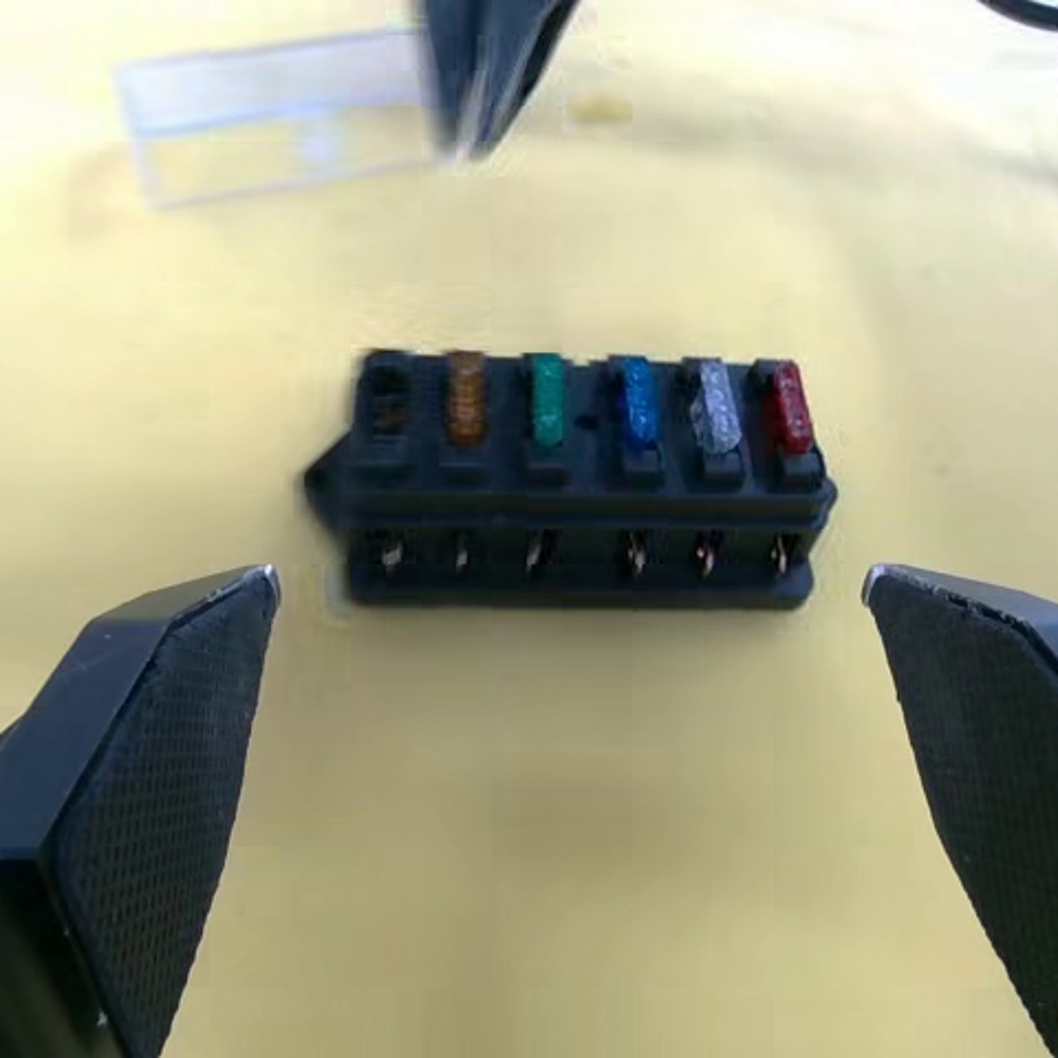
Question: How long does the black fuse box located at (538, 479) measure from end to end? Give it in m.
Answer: Looks like 0.106 m.

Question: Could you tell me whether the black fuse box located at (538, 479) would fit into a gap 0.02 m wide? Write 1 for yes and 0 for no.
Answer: 0

